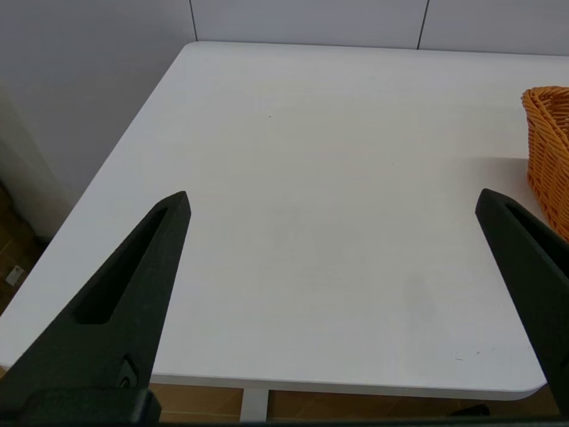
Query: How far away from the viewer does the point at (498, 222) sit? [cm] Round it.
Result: 11
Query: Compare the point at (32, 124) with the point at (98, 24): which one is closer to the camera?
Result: point at (98, 24)
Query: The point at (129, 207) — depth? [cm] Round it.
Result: 39
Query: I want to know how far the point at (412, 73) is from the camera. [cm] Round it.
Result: 61
